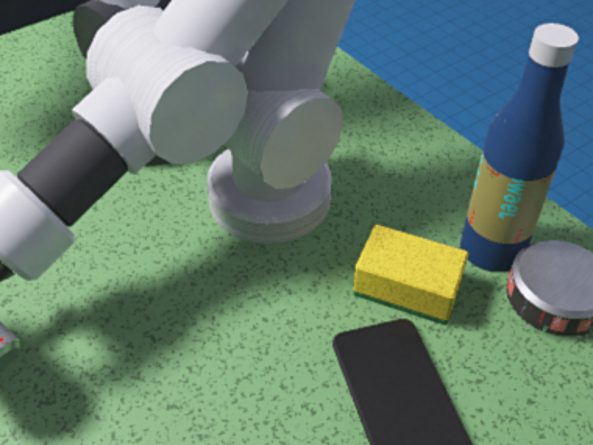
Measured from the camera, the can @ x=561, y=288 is 24.9 inches away.
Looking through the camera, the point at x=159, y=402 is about 23.4 inches away.
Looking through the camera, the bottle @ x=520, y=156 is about 23.2 inches away.
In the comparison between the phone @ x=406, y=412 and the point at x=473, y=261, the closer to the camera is the phone @ x=406, y=412.
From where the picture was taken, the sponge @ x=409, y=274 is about 25.0 inches away.
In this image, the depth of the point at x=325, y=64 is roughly 24.7 inches.
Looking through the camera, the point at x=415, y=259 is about 25.4 inches away.
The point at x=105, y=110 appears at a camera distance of 22.1 inches.
